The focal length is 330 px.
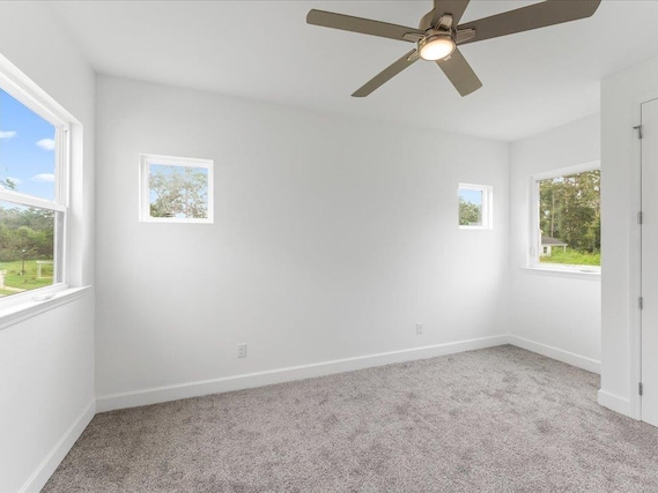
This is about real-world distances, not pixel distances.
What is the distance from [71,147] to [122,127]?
1.47 ft

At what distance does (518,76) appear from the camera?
2588 mm

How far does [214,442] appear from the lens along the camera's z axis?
2165 millimetres

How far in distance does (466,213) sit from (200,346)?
342 centimetres

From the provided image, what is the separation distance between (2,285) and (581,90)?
4304 millimetres

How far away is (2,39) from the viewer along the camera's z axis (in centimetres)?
146

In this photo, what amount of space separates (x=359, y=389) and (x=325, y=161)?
2221 millimetres

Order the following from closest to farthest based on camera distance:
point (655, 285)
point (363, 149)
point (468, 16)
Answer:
point (468, 16)
point (655, 285)
point (363, 149)

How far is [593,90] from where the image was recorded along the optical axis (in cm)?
284

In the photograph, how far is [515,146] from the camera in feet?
13.9

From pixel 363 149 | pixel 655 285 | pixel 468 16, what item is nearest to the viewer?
pixel 468 16

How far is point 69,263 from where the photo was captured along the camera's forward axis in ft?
7.48

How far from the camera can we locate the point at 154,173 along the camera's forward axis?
9.20ft

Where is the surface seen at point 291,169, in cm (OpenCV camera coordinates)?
(-36, -75, 318)

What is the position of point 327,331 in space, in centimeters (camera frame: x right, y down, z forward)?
(-1, 88, 335)

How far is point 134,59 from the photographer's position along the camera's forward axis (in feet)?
7.74

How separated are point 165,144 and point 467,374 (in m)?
3.54

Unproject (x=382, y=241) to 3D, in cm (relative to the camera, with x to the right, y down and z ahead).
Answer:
(59, -5, 360)

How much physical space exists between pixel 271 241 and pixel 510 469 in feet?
7.94

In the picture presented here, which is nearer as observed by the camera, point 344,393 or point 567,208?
point 344,393

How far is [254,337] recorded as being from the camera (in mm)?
3050

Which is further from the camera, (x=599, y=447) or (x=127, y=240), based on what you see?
(x=127, y=240)

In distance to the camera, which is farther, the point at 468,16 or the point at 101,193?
the point at 101,193
